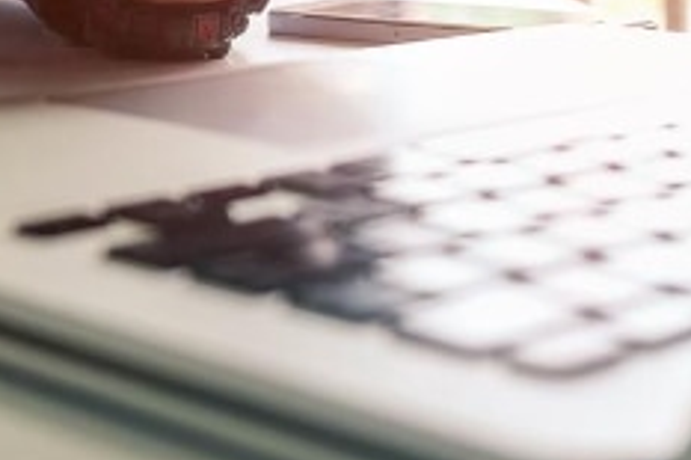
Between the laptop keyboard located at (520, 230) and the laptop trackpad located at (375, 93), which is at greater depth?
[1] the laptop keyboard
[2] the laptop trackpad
[2] the laptop trackpad

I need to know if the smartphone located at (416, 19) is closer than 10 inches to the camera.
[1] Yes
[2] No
[2] No

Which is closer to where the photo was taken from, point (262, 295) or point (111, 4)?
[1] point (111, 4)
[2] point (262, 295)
[2] point (262, 295)

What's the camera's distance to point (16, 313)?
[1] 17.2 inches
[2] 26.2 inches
[1] 17.2 inches

